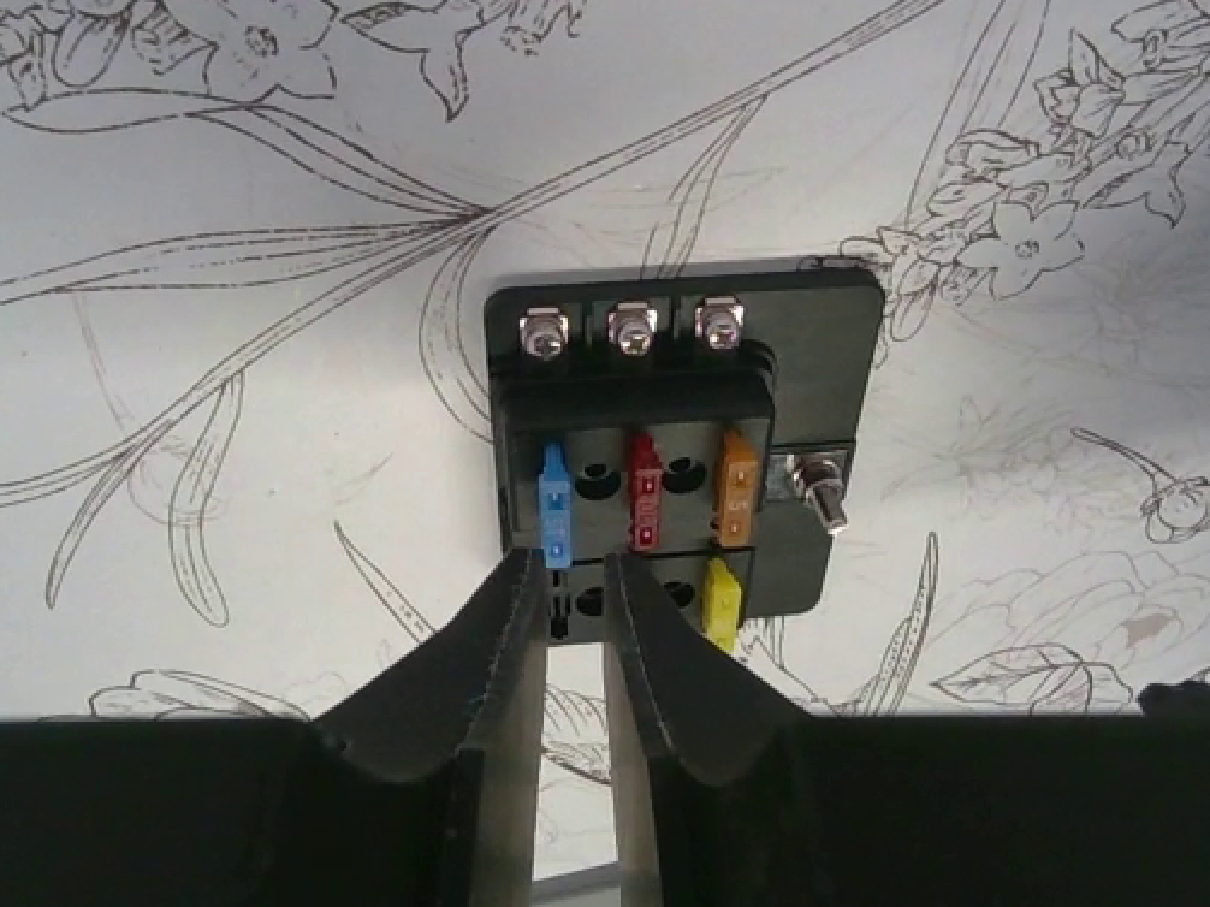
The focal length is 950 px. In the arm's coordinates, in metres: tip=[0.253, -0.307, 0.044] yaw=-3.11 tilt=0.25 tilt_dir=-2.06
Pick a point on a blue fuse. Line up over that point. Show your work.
Blue fuse: at (552, 477)
Spot straight below the gripper: (536, 517)
Error right in the image: about 0.002 m
Error up in the image: about 0.008 m
Image right, in the arm's axes = (cos(yaw), sin(yaw)) = (cos(-3.11), sin(-3.11)) = (-1.000, -0.032)
Image up, in the arm's axes = (-sin(yaw), cos(yaw)) = (0.032, -1.000)
Move = error right * image right + error up * image up = 0.002 * (-1.000, -0.032) + 0.008 * (0.032, -1.000) = (-0.002, -0.008) m
Goal = tip + move = (0.253, -0.307) + (-0.002, -0.008) = (0.251, -0.315) m
Distance to move = sqrt((-0.002)^2 + (-0.008)^2) = 0.008 m
Lined up already (within 0.02 m)? 0.008 < 0.02, so yes
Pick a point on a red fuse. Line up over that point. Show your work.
Red fuse: at (643, 453)
Spot straight below the gripper: (536, 517)
Error right in the image: about 0.018 m
Error up in the image: about 0.010 m
Image right, in the arm's axes = (cos(yaw), sin(yaw)) = (cos(-3.11), sin(-3.11)) = (-1.000, -0.032)
Image up, in the arm's axes = (-sin(yaw), cos(yaw)) = (0.032, -1.000)
Move = error right * image right + error up * image up = 0.018 * (-1.000, -0.032) + 0.010 * (0.032, -1.000) = (-0.018, -0.011) m
Goal = tip + move = (0.253, -0.307) + (-0.018, -0.011) = (0.235, -0.318) m
Distance to move = sqrt((-0.018)^2 + (-0.011)^2) = 0.021 m
Lined up already (within 0.02 m)? 0.021 >= 0.02, so no
